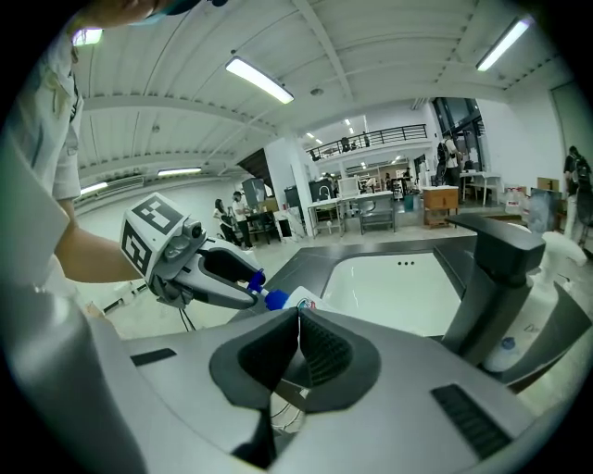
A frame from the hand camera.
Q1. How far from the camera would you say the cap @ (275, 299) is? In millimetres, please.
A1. about 180 mm

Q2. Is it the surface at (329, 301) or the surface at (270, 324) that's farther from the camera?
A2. the surface at (329, 301)

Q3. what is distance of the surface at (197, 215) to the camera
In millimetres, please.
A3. about 3736 mm

